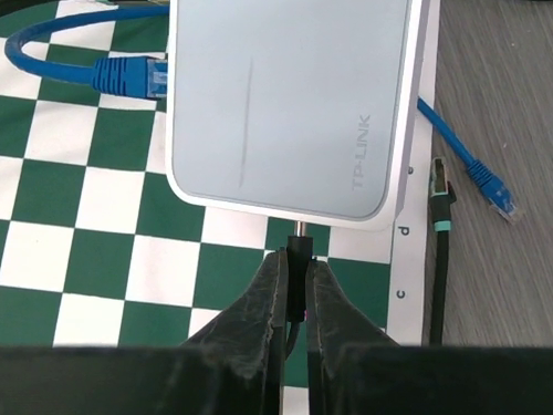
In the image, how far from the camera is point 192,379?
0.04 m

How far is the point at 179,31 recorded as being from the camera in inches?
5.33

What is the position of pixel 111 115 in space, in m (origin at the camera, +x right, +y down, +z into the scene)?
(-0.099, -0.055, 0.295)

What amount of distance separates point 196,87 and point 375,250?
173 mm

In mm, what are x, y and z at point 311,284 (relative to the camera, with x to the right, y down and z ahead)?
(9, 19, 116)

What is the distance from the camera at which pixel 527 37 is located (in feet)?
0.99

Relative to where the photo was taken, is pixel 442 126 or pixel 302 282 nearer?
pixel 302 282

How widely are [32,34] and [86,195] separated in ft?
0.31

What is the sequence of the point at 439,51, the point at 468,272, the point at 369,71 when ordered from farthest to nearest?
the point at 439,51, the point at 468,272, the point at 369,71

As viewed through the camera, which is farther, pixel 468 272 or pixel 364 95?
pixel 468 272

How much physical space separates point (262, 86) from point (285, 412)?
19.6 cm

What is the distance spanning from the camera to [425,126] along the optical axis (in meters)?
0.29

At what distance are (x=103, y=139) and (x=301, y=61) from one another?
0.20 m

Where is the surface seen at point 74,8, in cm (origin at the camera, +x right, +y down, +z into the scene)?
(-12.6, -12.5, 30.9)

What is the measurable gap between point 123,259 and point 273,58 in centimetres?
18.7

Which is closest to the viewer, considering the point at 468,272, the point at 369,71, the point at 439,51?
the point at 369,71

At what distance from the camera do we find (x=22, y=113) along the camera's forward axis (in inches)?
11.66

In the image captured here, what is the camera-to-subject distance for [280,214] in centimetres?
13.5

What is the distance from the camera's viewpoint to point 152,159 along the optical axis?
0.29 meters

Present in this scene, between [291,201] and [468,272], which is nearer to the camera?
[291,201]

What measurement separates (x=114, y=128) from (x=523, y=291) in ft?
0.86

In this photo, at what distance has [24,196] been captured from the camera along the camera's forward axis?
28.7cm

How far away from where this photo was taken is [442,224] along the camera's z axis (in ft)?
0.89
